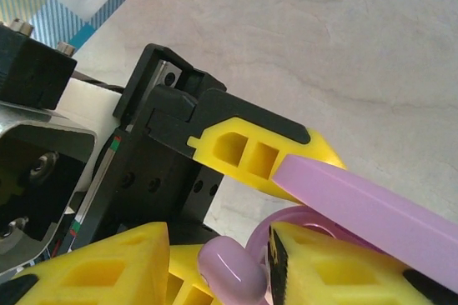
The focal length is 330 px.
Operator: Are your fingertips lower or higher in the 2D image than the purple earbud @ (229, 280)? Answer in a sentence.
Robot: In the 2D image, the fingertips appear higher than the purple earbud @ (229, 280).
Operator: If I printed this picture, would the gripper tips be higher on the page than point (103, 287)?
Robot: Yes.
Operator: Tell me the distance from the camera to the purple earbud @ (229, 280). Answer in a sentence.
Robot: Judging by eye, the purple earbud @ (229, 280) is 0.08 meters from the camera.
